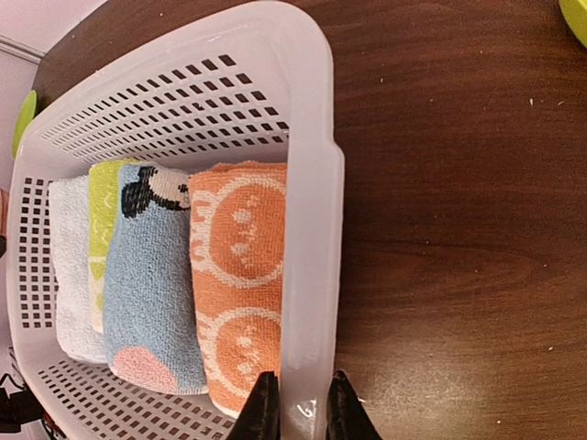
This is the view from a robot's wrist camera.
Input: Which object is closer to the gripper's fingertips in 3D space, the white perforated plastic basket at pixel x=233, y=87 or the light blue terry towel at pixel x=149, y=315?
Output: light blue terry towel
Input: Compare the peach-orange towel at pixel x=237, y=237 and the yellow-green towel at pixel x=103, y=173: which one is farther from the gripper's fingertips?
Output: yellow-green towel
